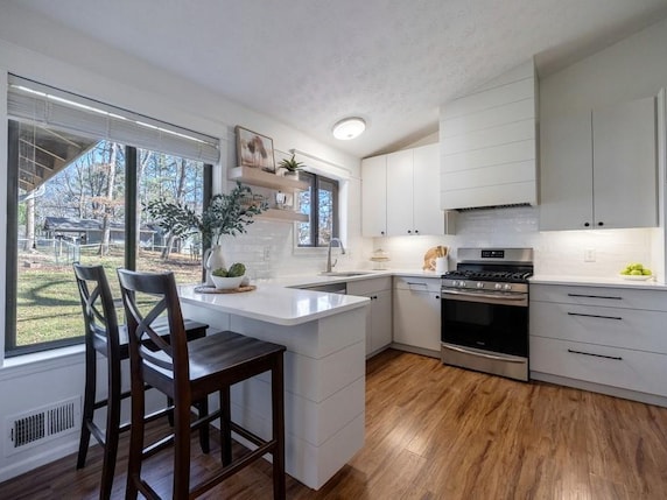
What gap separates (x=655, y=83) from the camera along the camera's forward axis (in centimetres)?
274

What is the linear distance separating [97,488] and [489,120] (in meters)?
3.96

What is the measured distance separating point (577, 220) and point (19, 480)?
419 cm

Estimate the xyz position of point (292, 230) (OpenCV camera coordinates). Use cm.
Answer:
(-41, -20, 318)

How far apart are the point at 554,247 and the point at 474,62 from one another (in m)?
1.94

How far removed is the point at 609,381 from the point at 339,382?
2362 millimetres

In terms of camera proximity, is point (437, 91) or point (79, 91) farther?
point (437, 91)

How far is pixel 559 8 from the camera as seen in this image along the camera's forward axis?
93.8 inches

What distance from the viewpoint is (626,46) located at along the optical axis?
2.85 m

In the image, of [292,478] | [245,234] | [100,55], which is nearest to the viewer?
[292,478]

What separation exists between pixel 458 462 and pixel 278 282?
168cm

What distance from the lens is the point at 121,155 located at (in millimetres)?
2083

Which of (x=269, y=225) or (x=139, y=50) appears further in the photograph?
(x=269, y=225)

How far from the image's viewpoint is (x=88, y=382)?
1625 millimetres

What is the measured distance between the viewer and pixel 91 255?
1.97m

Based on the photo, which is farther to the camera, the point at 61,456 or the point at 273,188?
the point at 273,188

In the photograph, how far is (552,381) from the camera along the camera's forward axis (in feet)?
8.97

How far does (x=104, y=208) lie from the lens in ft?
6.60

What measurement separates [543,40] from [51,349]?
422 centimetres

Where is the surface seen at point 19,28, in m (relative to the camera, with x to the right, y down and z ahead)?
(-1.58, -1.12, 1.60)

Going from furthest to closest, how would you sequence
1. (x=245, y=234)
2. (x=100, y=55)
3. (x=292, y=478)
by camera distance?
1. (x=245, y=234)
2. (x=100, y=55)
3. (x=292, y=478)

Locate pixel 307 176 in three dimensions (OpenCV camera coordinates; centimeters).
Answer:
(-29, -82, 354)

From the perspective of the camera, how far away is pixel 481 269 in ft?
11.3
